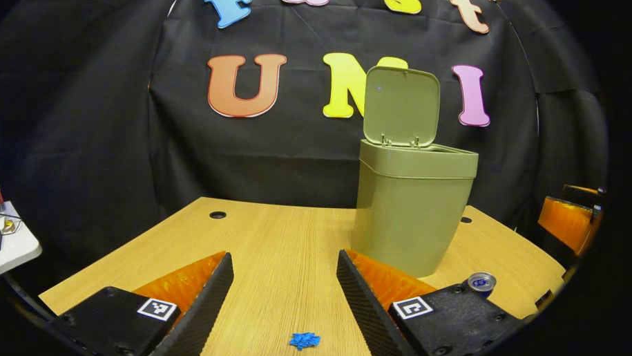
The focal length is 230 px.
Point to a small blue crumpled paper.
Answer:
(304,341)

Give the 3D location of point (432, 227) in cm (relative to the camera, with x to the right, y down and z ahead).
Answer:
(18.9, 9.0, 31.2)

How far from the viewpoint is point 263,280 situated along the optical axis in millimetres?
346

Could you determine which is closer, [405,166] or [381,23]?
[405,166]

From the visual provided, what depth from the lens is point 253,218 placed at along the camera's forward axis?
0.584 meters

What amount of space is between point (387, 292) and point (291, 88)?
738 mm

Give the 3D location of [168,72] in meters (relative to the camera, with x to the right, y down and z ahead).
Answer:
(-0.569, -0.467, 0.629)

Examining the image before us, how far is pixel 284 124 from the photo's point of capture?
716mm

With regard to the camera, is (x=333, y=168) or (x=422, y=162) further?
(x=333, y=168)

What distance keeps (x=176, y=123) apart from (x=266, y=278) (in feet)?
2.258

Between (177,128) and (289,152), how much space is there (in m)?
0.436

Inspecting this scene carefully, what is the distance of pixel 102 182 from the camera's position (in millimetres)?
483

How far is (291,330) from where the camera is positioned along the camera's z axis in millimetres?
243

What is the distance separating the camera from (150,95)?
634 mm

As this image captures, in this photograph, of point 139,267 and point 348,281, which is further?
point 139,267

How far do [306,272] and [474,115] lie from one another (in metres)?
0.881

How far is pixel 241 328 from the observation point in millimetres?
230

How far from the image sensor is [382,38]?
679 mm
